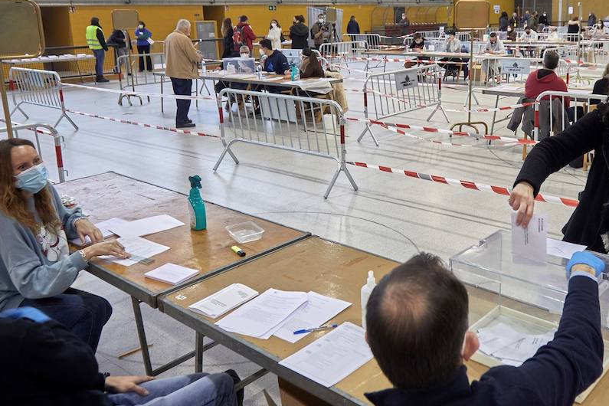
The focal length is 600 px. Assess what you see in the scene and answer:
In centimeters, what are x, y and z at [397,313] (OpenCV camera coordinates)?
(17, 20, 108)

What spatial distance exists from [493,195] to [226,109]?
20.6 ft

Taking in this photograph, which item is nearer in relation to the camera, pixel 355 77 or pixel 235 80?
pixel 235 80

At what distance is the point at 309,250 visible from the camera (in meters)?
3.15

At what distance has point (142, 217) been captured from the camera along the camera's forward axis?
380cm

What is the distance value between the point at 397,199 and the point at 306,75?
4340 millimetres

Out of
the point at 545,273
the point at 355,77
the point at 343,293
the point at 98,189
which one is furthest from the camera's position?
the point at 355,77

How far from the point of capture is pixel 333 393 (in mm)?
1939

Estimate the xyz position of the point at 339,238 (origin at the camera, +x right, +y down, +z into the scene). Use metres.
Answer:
(0.33, 0.32, 5.37)

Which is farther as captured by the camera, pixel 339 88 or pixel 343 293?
pixel 339 88

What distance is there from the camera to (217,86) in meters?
12.9

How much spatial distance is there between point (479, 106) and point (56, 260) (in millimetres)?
10681

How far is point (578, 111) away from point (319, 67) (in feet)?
14.7

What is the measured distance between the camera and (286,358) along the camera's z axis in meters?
2.17

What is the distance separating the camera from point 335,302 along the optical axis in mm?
2553

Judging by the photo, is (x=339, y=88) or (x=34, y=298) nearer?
(x=34, y=298)

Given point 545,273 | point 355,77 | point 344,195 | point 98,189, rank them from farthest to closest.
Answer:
point 355,77
point 344,195
point 98,189
point 545,273

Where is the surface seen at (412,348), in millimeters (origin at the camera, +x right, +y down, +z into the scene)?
(192, 258, 1042)

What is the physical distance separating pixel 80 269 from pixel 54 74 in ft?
27.9

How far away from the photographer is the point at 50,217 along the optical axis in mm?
3215

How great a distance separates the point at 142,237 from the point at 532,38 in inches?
681

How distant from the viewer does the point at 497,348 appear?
6.57 ft

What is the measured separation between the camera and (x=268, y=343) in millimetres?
2290
